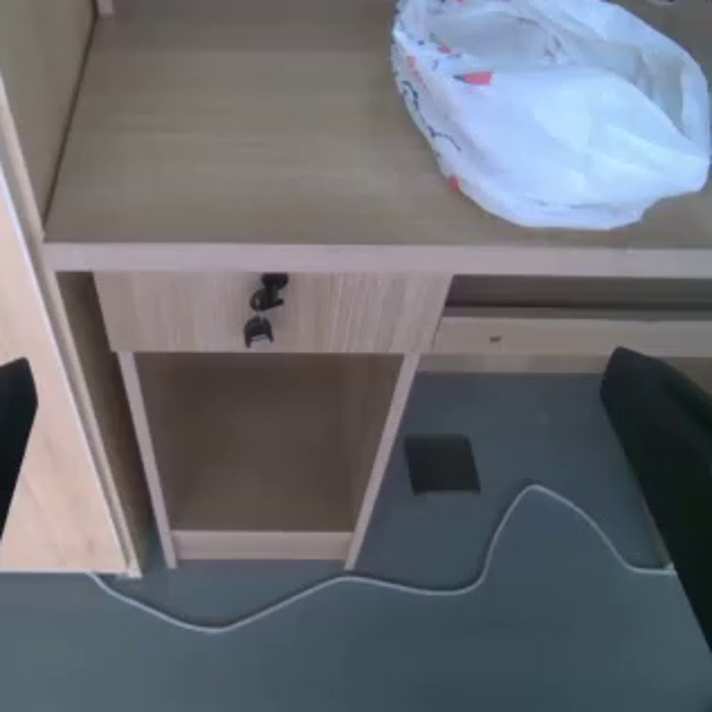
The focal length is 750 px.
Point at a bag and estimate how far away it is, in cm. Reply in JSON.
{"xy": [553, 93], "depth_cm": 52.4}
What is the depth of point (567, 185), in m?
0.54
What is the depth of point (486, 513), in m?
1.20
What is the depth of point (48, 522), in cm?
91.6
